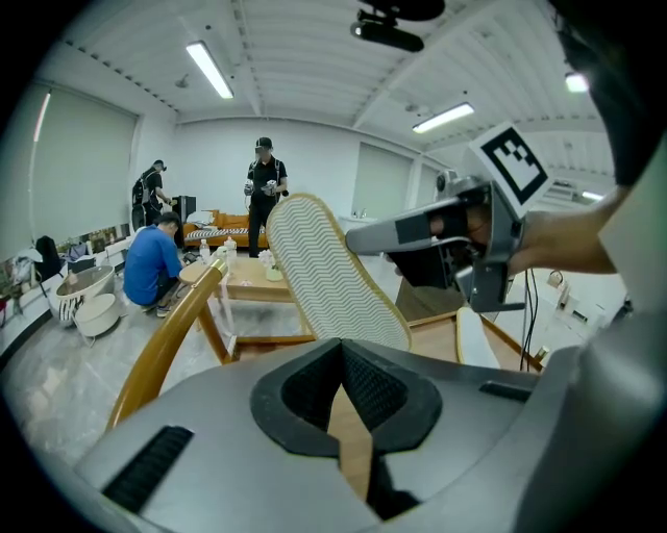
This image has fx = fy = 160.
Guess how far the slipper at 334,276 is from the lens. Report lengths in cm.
The camera is 14.5 centimetres from the slipper at 334,276.
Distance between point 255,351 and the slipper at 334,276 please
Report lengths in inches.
Approximately 8.4 inches.
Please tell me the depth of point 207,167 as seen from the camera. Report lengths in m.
Roughly 2.279 metres.
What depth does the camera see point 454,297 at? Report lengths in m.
It's 0.668 metres away.
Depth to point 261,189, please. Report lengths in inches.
The camera is 64.2 inches from point 261,189.
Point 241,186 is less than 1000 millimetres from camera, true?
no
